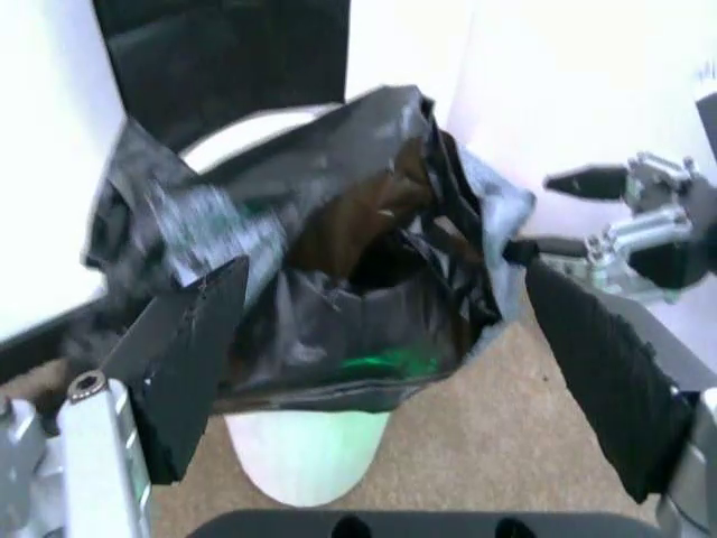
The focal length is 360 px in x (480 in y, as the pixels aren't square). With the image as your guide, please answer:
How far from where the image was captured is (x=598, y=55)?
0.574 m

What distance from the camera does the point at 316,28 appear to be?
48.5 cm

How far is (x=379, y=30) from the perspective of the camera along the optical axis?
0.602m

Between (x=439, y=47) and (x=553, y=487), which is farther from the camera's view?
(x=439, y=47)

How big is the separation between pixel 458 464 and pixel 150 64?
1.709 feet

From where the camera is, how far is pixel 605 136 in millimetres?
598

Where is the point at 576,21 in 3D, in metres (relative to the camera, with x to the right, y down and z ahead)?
(0.351, -0.303, 0.586)

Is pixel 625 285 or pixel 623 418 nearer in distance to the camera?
pixel 623 418

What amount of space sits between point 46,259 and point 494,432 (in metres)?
0.614

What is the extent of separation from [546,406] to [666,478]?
546mm

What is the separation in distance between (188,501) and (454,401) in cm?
37.4

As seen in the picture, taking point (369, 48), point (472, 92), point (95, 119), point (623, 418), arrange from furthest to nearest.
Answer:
point (472, 92) → point (369, 48) → point (95, 119) → point (623, 418)

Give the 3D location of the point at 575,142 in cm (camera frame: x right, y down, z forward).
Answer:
(38.0, -17.0, 63.7)

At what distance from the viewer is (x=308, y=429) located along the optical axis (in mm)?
323

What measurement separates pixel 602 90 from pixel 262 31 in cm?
52.8

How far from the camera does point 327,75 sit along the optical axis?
1.731 feet

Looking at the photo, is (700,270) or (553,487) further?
(553,487)

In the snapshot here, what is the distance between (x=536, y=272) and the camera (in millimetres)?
116

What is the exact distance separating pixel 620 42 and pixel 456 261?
489 mm

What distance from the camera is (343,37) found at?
511 mm

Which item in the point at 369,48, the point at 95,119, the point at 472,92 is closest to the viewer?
the point at 95,119

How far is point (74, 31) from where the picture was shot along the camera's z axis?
36.0 centimetres

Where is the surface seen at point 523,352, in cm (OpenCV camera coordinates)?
(27.9, 10.2, 61.6)
